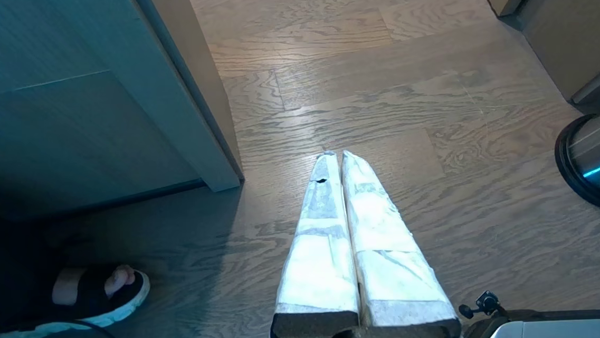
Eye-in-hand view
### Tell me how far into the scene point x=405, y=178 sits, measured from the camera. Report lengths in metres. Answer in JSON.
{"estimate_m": 0.761}

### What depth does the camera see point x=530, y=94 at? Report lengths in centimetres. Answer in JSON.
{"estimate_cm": 82.9}

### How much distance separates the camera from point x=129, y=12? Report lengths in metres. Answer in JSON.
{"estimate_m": 0.318}

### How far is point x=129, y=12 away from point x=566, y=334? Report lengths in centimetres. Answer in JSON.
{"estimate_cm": 60.2}

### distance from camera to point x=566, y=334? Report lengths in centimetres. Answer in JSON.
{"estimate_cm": 40.3}

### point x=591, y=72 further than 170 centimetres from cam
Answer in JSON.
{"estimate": false}

